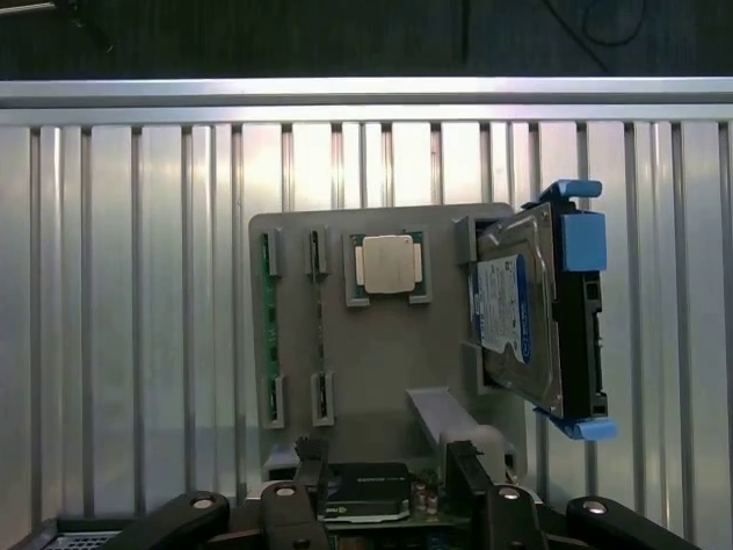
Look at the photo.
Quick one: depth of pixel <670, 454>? About 36.6 cm from the camera.
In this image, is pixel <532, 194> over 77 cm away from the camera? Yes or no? no
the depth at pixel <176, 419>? Roughly 35.2 cm.
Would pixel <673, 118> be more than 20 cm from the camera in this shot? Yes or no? yes
